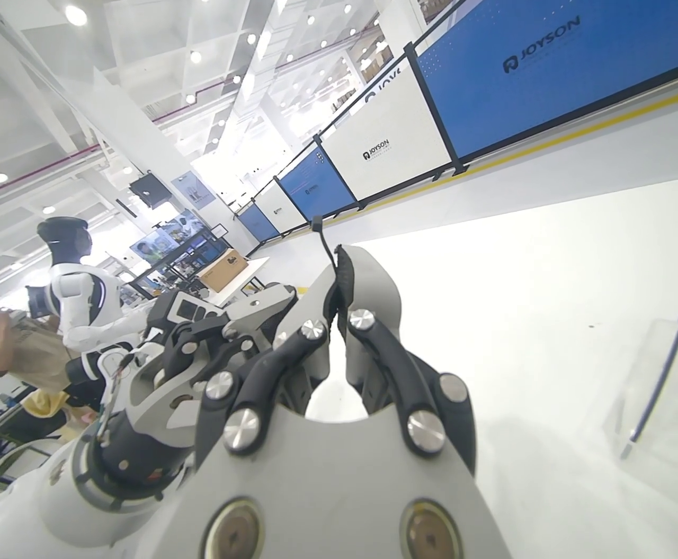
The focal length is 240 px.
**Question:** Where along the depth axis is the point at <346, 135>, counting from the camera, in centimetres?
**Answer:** Estimated at 255 centimetres.

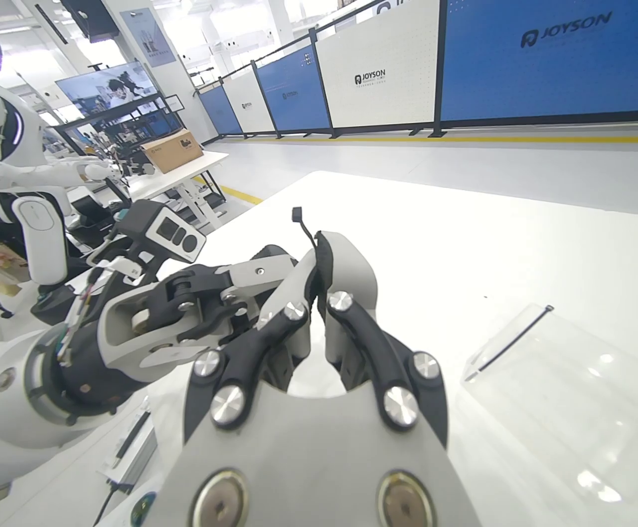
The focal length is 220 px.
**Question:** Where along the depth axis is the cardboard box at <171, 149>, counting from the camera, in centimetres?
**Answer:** Estimated at 141 centimetres.

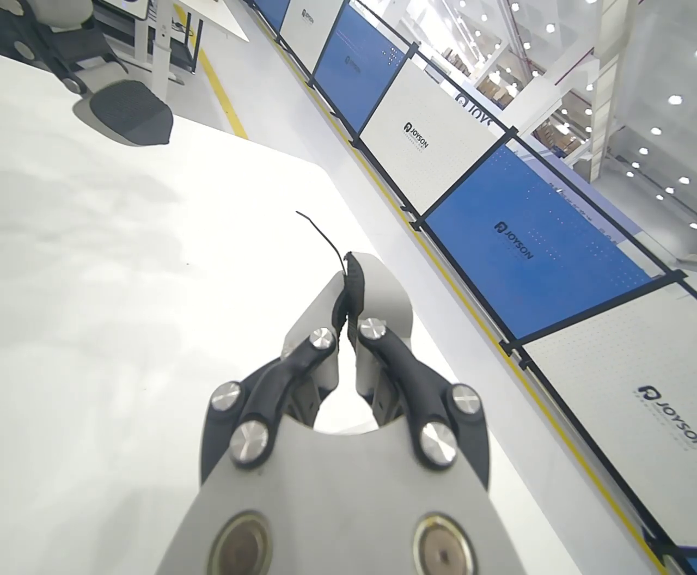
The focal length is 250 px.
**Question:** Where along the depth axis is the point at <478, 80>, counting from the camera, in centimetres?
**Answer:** Estimated at 396 centimetres.

